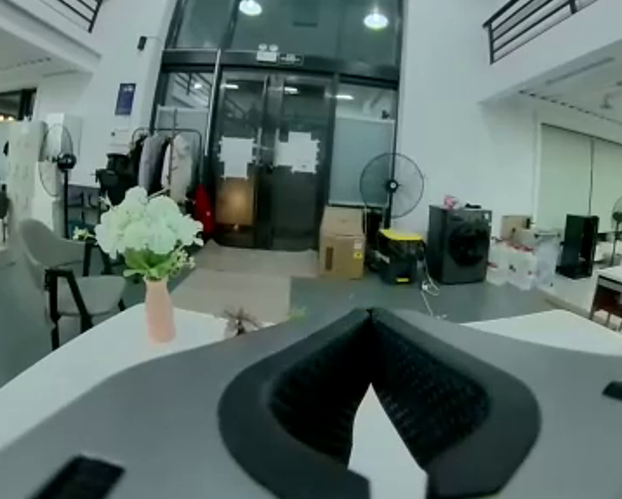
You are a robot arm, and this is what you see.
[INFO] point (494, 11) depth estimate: 2.42 m.
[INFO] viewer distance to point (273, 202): 3.81 m.
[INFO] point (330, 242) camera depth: 2.98 m.
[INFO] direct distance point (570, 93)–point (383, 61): 3.04 m.
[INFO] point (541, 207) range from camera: 3.49 m.
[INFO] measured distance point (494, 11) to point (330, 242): 4.50 m.
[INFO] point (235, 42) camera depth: 3.26 m.
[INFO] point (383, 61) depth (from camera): 3.22 m.
